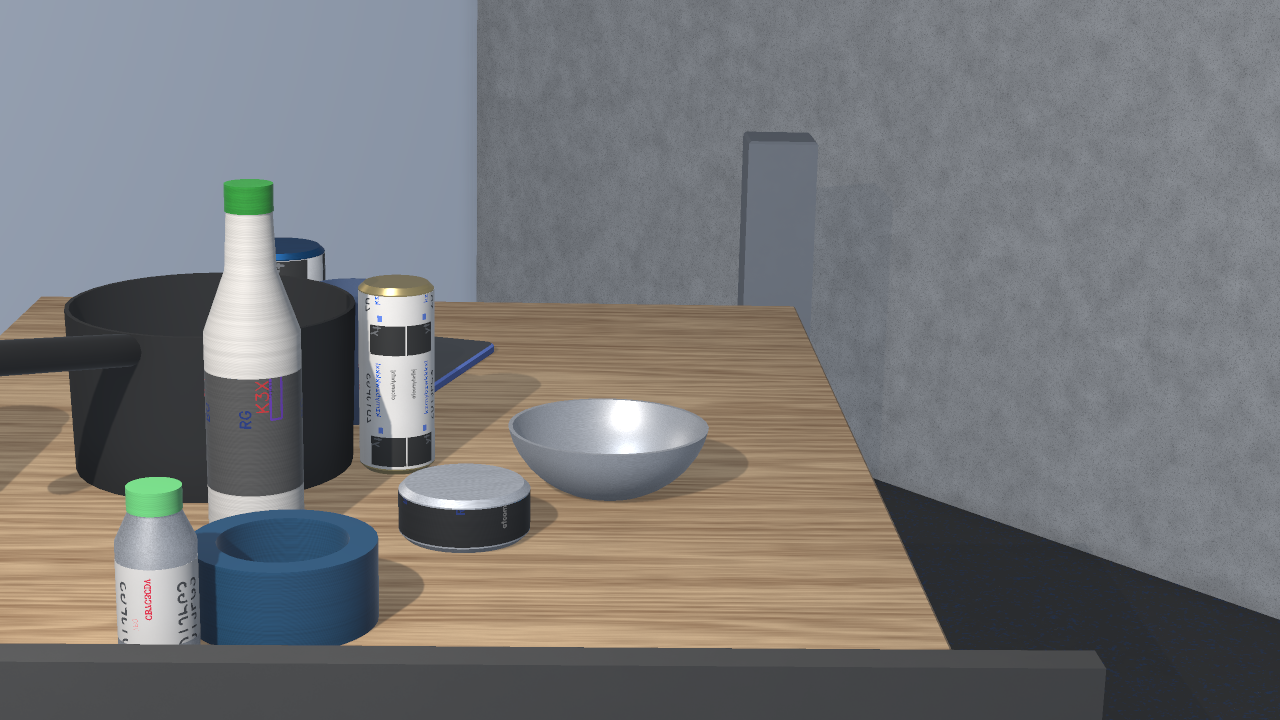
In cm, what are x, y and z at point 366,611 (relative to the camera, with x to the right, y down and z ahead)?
(-15.5, 14.3, 120.4)

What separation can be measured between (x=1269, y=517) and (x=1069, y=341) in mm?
522

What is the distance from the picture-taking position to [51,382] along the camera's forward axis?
1706 mm

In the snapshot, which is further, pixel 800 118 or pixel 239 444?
pixel 800 118

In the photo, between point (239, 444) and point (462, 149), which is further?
point (462, 149)

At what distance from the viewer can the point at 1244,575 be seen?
3827 millimetres

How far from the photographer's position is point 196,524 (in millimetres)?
1382

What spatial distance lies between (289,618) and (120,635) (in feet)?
0.298

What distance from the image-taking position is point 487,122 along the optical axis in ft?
17.835

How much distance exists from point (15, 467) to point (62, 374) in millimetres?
251

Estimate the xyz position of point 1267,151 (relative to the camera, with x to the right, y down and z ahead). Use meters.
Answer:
(1.082, -0.360, 3.661)

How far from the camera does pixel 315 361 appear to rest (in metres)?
1.440

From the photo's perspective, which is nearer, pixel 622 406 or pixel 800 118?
pixel 622 406

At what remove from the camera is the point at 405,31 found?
5.275 meters

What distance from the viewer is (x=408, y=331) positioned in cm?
146.5

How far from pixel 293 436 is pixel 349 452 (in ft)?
0.611

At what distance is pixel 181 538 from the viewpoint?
3.735 ft
